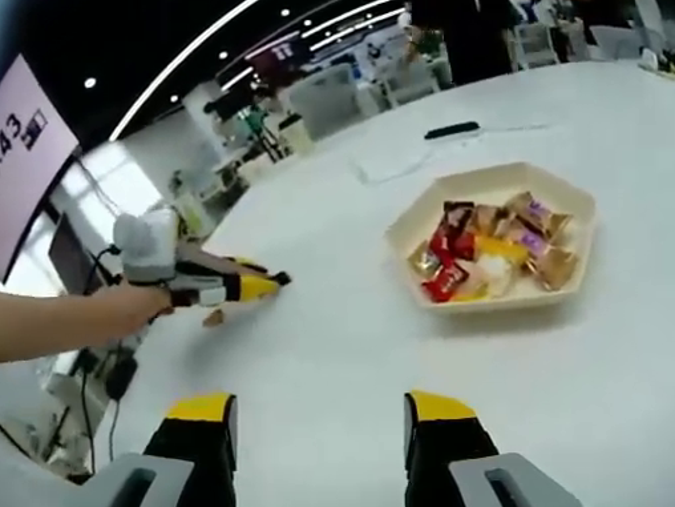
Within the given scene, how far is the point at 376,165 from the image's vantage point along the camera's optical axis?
54.3 cm

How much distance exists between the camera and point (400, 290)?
263 mm

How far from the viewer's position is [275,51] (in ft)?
7.132

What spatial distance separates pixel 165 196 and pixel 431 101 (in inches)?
188.72

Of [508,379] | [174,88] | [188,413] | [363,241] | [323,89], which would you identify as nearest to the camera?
[188,413]

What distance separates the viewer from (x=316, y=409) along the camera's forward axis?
0.663 ft

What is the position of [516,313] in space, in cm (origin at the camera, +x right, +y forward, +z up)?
(13.8, 18.1, -4.4)

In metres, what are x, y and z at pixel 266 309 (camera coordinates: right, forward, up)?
(-0.090, 0.346, -0.071)

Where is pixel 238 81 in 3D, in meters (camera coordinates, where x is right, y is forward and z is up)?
(-1.858, 4.483, 3.362)

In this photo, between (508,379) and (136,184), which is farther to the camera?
(136,184)

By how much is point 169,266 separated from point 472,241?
299mm

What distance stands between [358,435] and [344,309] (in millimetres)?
132

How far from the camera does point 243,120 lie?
3412 mm

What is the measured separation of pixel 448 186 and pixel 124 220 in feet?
1.177

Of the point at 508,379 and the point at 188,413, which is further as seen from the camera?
the point at 508,379

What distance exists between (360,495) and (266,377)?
6.07 inches

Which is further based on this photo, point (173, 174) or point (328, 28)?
point (328, 28)

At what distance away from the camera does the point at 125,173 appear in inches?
145.23

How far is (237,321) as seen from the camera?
1.170 ft

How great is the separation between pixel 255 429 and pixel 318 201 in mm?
424

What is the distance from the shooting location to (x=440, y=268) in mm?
231

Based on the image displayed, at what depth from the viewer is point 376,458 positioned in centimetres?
15.0

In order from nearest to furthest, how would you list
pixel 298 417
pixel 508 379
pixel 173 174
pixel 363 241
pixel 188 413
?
1. pixel 188 413
2. pixel 508 379
3. pixel 298 417
4. pixel 363 241
5. pixel 173 174
